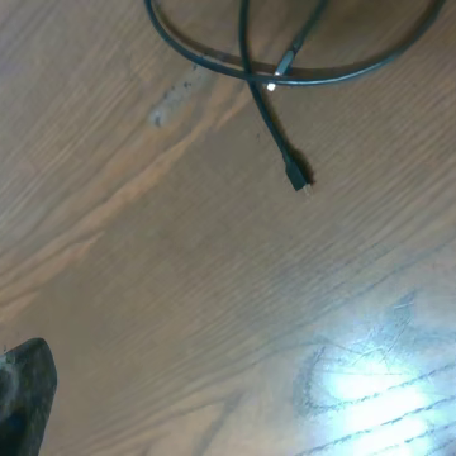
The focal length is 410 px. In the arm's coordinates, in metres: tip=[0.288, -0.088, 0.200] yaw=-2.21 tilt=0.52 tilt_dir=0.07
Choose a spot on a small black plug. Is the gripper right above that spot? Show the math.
Small black plug: pixel (295, 174)
Spot straight below the gripper: (354, 263)
Gap right in the image ~ -0.043 m
Gap up in the image ~ 0.064 m
Image right, in the arm's axes = (cos(yaw), sin(yaw)) = (cos(-2.21), sin(-2.21)) = (-0.597, -0.803)
Image up, in the arm's axes = (-sin(yaw), cos(yaw)) = (0.803, -0.597)
Move = gap right * image right + gap up * image up = -0.043 * (-0.597, -0.803) + 0.064 * (0.803, -0.597) = (0.077, -0.004) m
New position = tip + move = (0.288, -0.088) + (0.077, -0.004) = (0.365, -0.092) m
Length of the move = sqrt(0.077**2 + (-0.004)**2) = 0.077 m
Lined up (within 0.02 m)? 0.077 >= 0.02, so no
